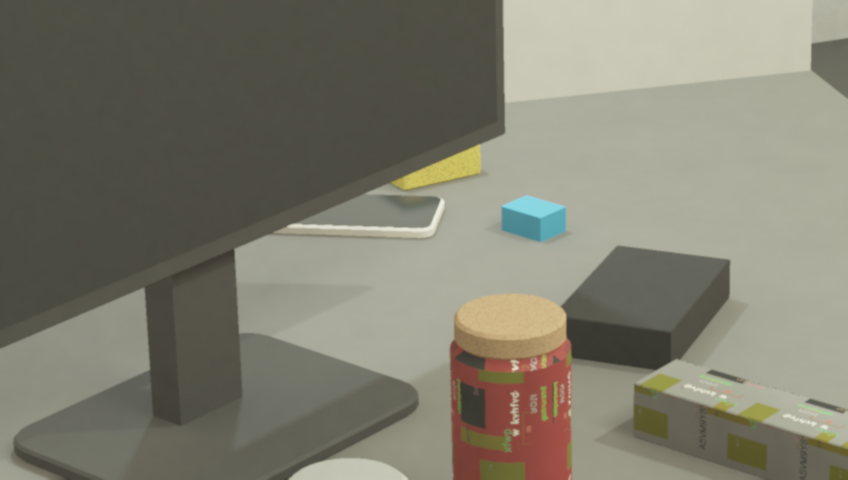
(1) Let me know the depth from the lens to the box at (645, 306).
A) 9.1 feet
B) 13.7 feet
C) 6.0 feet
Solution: C) 6.0 feet
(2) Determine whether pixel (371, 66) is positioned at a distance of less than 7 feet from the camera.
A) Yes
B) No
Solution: A) Yes
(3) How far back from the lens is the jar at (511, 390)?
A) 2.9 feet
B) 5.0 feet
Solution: B) 5.0 feet
